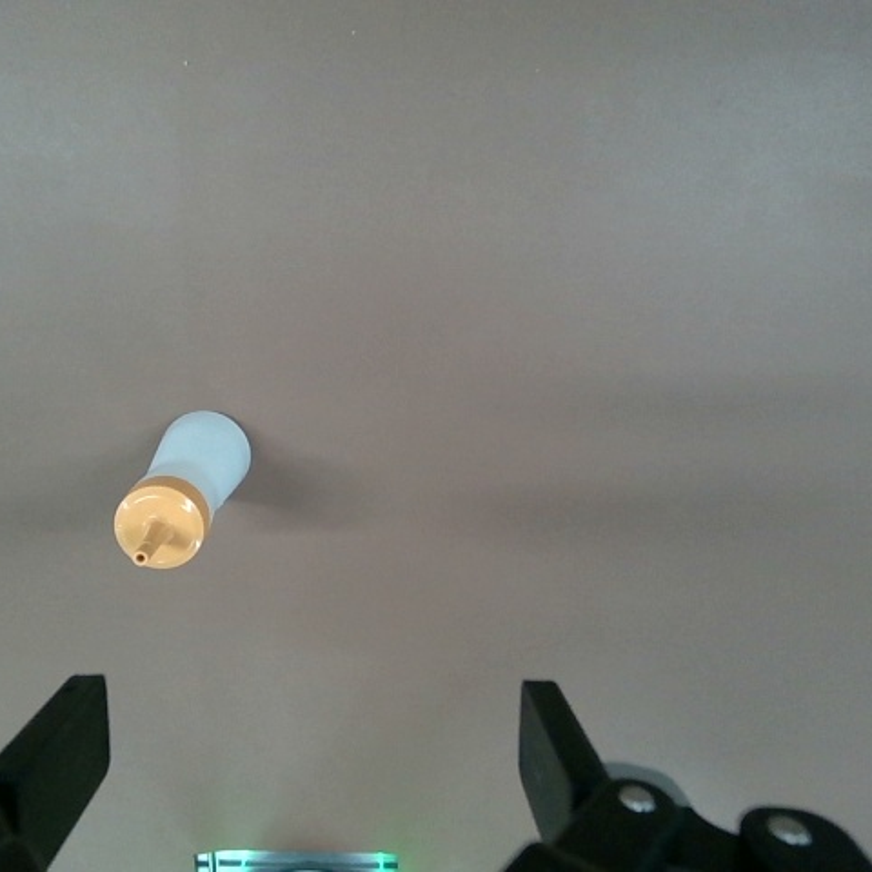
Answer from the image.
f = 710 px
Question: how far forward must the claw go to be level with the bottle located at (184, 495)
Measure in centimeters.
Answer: roughly 24.9 cm

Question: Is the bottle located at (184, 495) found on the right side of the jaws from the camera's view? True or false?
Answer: false

